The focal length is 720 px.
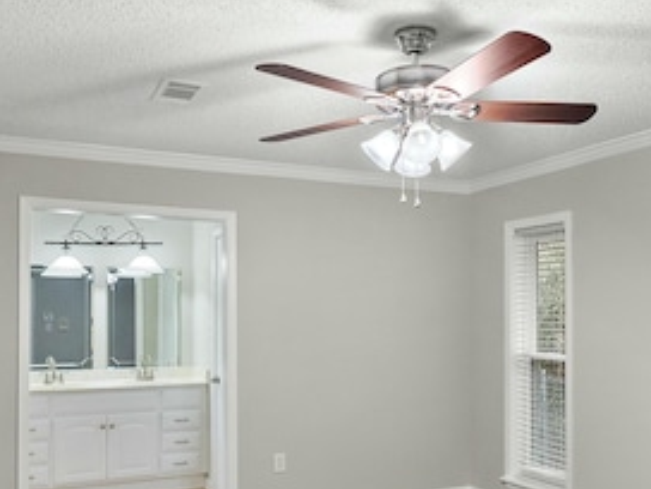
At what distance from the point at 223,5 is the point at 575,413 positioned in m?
3.32

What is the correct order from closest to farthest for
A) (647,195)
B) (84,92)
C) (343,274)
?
(84,92), (647,195), (343,274)

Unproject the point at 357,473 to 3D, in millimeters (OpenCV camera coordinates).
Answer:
(235, 1655, 5051)

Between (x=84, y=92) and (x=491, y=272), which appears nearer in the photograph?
(x=84, y=92)

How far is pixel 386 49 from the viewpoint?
2.89 m

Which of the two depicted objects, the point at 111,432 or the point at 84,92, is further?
the point at 111,432

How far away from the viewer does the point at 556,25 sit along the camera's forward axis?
268 centimetres

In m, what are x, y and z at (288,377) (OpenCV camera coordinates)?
(-0.25, 0.93, 4.94)

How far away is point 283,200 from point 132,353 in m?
2.40

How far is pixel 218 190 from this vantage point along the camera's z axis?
488 centimetres

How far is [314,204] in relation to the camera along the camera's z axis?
5149mm

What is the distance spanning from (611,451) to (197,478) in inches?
131

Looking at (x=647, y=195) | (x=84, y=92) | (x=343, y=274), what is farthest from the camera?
(x=343, y=274)

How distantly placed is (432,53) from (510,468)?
3.28m

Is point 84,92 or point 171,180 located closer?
point 84,92

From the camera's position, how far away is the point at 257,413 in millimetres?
4813

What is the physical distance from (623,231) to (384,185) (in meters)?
1.76

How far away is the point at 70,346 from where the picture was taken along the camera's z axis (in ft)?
20.6

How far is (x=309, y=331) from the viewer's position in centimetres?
504

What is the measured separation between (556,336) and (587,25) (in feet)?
8.86

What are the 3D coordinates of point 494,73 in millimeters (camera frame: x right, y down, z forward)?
(502, -494, 2196)

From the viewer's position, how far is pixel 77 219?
642 cm

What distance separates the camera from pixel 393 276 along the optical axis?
5335 mm
